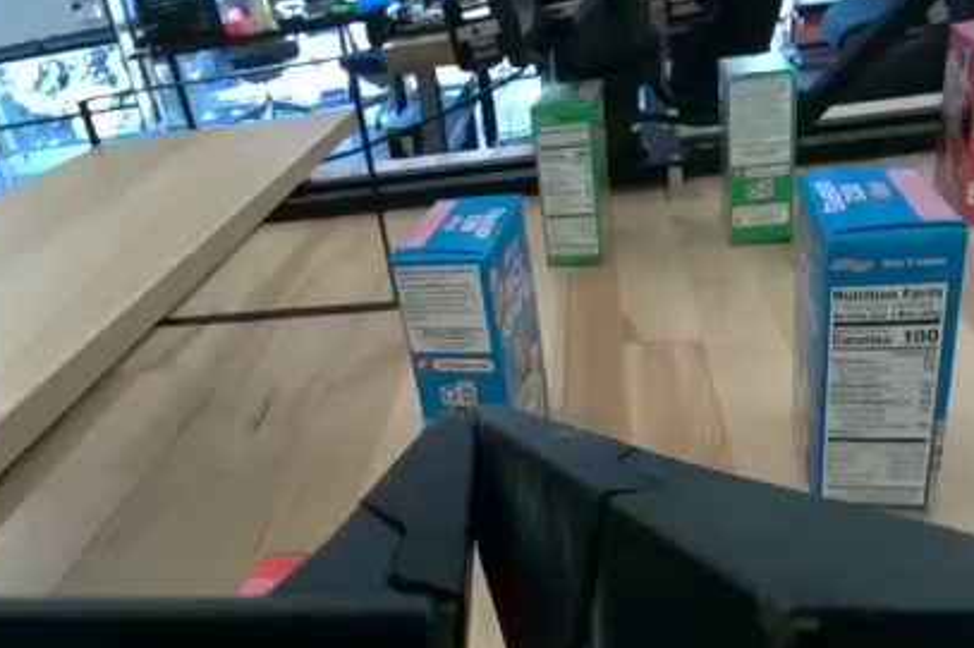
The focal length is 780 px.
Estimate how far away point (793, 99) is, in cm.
50.1
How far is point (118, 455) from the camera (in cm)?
46.3
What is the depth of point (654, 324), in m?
0.479
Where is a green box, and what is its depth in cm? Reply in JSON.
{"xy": [757, 77], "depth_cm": 50.2}
